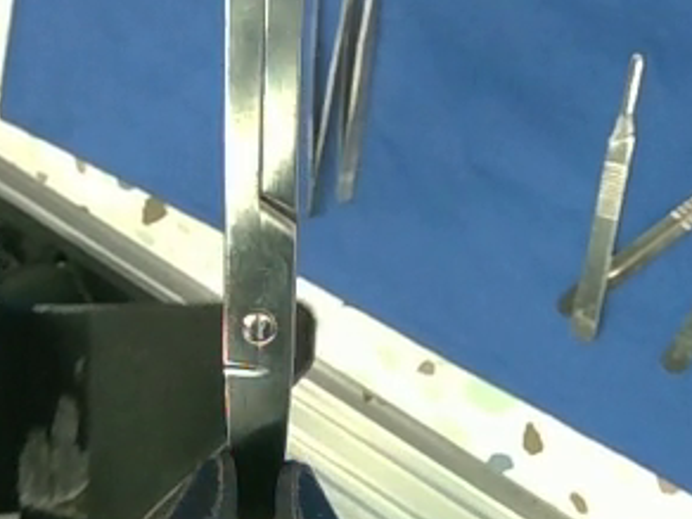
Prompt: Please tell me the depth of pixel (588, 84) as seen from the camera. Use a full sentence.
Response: From where the picture was taken, pixel (588, 84) is about 37.3 cm away.

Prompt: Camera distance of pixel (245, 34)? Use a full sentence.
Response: Pixel (245, 34) is at a depth of 12.3 cm.

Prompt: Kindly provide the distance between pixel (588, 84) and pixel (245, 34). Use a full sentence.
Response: As the crow flies, pixel (588, 84) to pixel (245, 34) is 27.3 cm.

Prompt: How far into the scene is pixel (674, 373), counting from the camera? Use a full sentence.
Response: The z-distance from the camera to pixel (674, 373) is 40.0 cm.

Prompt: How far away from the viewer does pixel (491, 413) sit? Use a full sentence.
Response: The camera's distance to pixel (491, 413) comes out to 47.2 cm.

